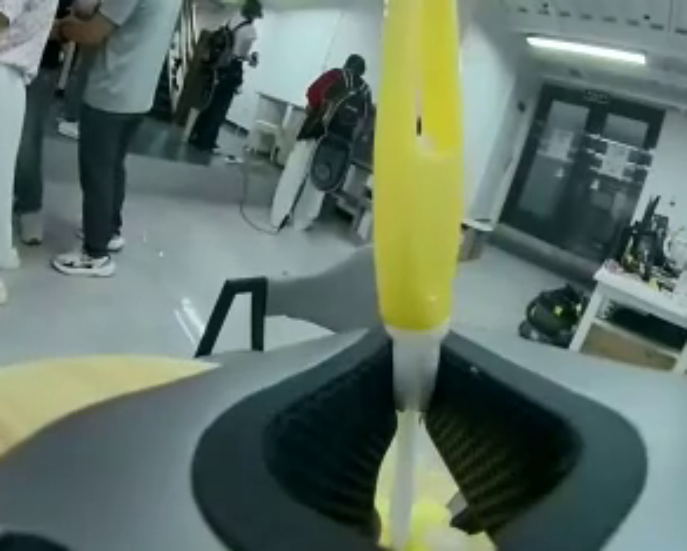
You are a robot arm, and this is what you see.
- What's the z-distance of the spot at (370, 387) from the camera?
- 9.7 centimeters.
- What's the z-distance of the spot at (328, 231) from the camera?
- 332.9 centimeters.
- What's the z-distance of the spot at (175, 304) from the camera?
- 173.9 centimeters.
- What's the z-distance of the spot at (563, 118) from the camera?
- 387.9 centimeters.
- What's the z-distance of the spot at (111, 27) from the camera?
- 98.9 centimeters.
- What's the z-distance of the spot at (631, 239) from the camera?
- 200.6 centimeters.
